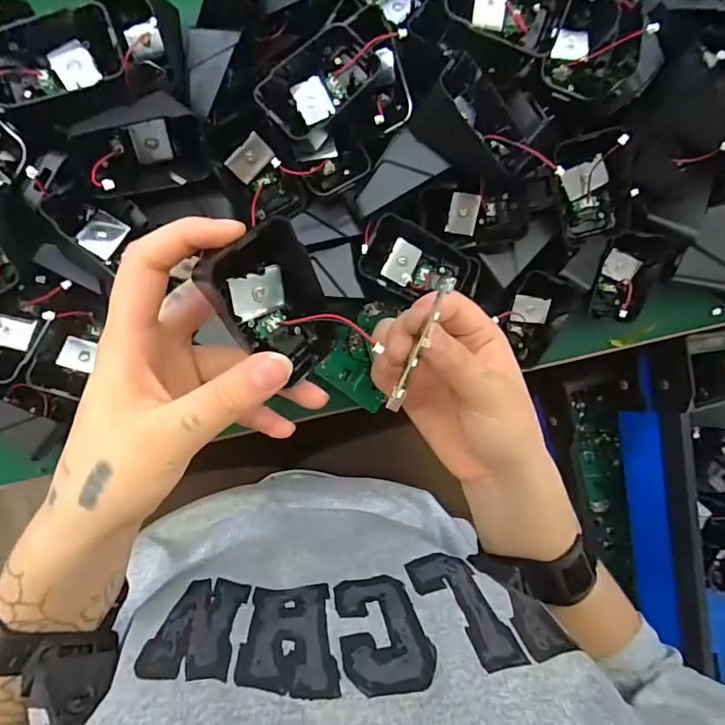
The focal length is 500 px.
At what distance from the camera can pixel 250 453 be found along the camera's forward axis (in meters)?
0.53

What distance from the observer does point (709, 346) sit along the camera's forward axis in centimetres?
46.6

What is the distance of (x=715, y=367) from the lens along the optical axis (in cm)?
48.5

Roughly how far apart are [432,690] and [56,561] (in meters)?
0.17

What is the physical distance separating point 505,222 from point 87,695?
0.35 meters

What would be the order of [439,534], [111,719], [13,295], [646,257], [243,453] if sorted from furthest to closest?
[243,453], [439,534], [646,257], [13,295], [111,719]

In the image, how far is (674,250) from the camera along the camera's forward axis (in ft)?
1.24

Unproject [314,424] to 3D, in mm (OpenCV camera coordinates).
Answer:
(-52, 65, 529)

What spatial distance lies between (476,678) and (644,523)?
37.2 centimetres

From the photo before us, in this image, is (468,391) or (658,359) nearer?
(468,391)

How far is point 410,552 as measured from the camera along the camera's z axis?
0.30 meters

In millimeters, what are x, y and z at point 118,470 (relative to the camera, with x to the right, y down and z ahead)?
(-97, 42, 194)

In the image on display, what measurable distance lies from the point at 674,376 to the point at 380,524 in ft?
0.98

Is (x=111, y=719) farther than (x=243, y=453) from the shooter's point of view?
No

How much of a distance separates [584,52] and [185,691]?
41.6 centimetres

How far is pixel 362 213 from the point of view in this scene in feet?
1.03

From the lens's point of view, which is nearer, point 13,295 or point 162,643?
point 162,643

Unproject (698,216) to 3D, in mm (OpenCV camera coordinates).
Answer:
(239, -105, 364)

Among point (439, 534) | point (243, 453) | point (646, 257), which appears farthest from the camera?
point (243, 453)

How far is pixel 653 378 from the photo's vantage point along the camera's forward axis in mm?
471

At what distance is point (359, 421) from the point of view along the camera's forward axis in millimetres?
519

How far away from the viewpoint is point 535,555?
31.7 cm

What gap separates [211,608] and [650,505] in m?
0.43
